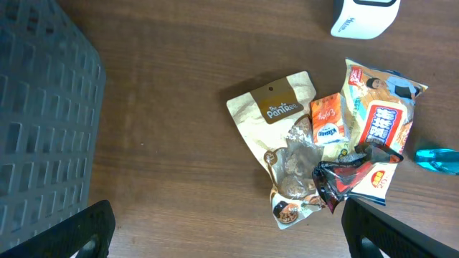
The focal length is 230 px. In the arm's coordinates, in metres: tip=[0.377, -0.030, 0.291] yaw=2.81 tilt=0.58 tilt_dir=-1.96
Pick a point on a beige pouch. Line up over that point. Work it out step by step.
Beige pouch: at (276, 114)
Where the gripper would land: (222, 171)
Gap right in the picture ≈ 0.084 m
Gap up in the picture ≈ 0.092 m
Picture right, in the arm's axes = (cos(yaw), sin(yaw)) = (cos(2.81), sin(2.81)) = (-0.946, 0.326)
Picture up, in the arm's axes = (-sin(yaw), cos(yaw)) = (-0.326, -0.946)
Move = gap right × picture right + gap up × picture up = 0.084 × (-0.946, 0.326) + 0.092 × (-0.326, -0.946) = (-0.109, -0.060) m
Goal = tip + move = (0.377, -0.030) + (-0.109, -0.060) = (0.268, -0.090) m
Distance to move = √((-0.109)² + (-0.060)²) = 0.124 m
Lined up already (within 0.02 m)? 0.124 ≥ 0.02, so no
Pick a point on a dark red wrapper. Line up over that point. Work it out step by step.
Dark red wrapper: at (343, 178)
Where the gripper would land: (222, 171)
Gap right in the picture ≈ 0.179 m
Gap up in the picture ≈ -0.006 m
Picture right, in the arm's axes = (cos(yaw), sin(yaw)) = (cos(2.81), sin(2.81)) = (-0.946, 0.326)
Picture up, in the arm's axes = (-sin(yaw), cos(yaw)) = (-0.326, -0.946)
Move = gap right × picture right + gap up × picture up = 0.179 × (-0.946, 0.326) + (-0.006) × (-0.326, -0.946) = (-0.167, 0.064) m
Goal = tip + move = (0.377, -0.030) + (-0.167, 0.064) = (0.210, 0.034) m
Distance to move = √((-0.167)² + 0.064²) = 0.179 m
Lined up already (within 0.02 m)? 0.179 ≥ 0.02, so no
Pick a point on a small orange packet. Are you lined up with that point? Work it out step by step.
Small orange packet: at (329, 120)
Where the gripper would land: (222, 171)
Gap right in the picture ≈ 0.162 m
Gap up in the picture ≈ 0.082 m
Picture right, in the arm's axes = (cos(yaw), sin(yaw)) = (cos(2.81), sin(2.81)) = (-0.946, 0.326)
Picture up, in the arm's axes = (-sin(yaw), cos(yaw)) = (-0.326, -0.946)
Move = gap right × picture right + gap up × picture up = 0.162 × (-0.946, 0.326) + 0.082 × (-0.326, -0.946) = (-0.180, -0.025) m
Goal = tip + move = (0.377, -0.030) + (-0.180, -0.025) = (0.197, -0.055) m
Distance to move = √((-0.180)² + (-0.025)²) = 0.182 m
Lined up (within 0.02 m)? 0.182 ≥ 0.02, so no
